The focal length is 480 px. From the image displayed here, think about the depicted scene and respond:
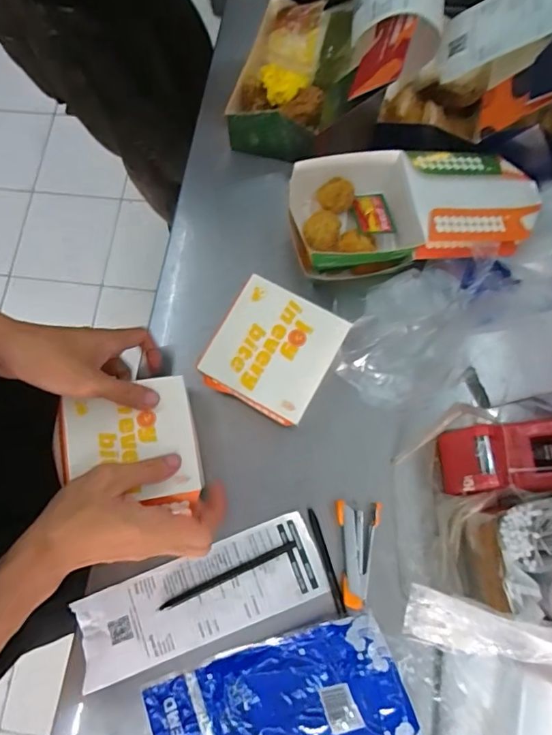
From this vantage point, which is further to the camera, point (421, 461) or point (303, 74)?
point (303, 74)

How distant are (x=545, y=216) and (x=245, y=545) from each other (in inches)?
17.93

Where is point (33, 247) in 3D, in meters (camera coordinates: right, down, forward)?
(-0.798, -0.395, 1.590)

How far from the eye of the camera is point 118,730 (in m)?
0.423

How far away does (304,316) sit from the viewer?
17.83 inches

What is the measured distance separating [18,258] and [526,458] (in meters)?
1.631

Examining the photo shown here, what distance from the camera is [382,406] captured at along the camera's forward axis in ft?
1.574

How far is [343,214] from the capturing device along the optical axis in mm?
500

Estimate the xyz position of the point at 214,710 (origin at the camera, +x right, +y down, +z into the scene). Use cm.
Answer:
(-5.4, 30.3, 42.3)

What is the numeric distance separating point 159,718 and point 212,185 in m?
0.540

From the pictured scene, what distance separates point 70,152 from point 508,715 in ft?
5.992

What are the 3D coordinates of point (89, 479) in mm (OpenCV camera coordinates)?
(-147, 88, 378)

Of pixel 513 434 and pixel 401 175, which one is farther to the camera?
pixel 401 175

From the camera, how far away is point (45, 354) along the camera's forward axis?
0.391 m

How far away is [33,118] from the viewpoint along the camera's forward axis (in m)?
1.772

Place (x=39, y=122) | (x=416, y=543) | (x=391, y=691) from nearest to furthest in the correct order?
(x=391, y=691)
(x=416, y=543)
(x=39, y=122)

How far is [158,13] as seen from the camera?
80.2 centimetres

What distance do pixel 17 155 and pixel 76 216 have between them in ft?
1.883

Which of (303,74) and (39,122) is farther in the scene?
(39,122)

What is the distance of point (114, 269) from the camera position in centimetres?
156.5

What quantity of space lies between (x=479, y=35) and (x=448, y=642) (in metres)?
0.569

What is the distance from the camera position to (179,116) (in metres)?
0.917

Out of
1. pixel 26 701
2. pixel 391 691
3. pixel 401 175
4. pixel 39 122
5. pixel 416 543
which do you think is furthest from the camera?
pixel 39 122
